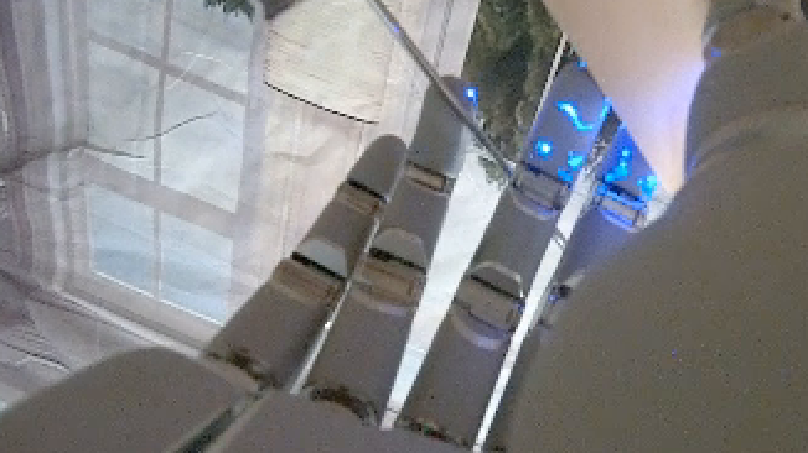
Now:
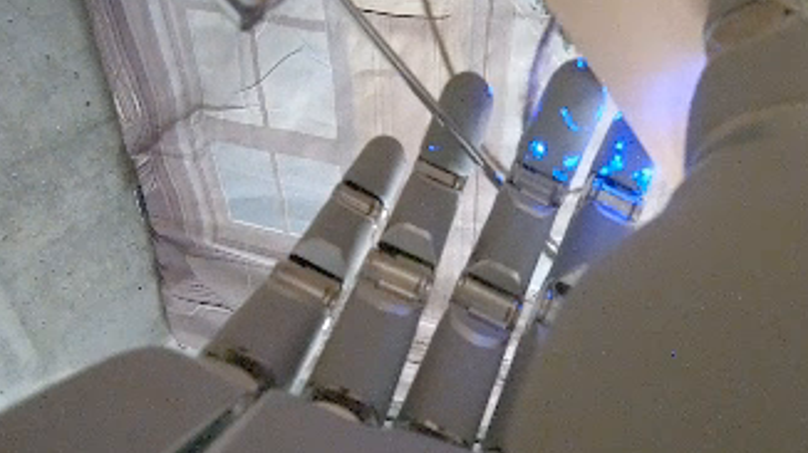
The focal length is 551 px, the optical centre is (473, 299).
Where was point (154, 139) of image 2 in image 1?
[18, 165]
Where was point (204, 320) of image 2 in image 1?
[31, 373]
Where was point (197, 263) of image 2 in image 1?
[38, 309]
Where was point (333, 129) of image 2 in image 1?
[233, 203]
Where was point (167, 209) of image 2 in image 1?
[14, 243]
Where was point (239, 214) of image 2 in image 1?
[102, 266]
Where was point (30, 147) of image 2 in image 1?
out of view
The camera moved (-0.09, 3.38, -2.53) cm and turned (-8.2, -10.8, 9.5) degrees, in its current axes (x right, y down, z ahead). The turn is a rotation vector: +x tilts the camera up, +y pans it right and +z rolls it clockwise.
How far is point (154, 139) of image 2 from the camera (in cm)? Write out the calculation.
Same point in image 1: (18, 165)
Lens distortion: small, but non-square pixels can throw off triangulation
Depth ~ 70.2 cm
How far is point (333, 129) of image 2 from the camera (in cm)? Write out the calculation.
Same point in image 1: (233, 203)
Lens distortion: small, but non-square pixels can throw off triangulation
Depth ~ 62.5 cm
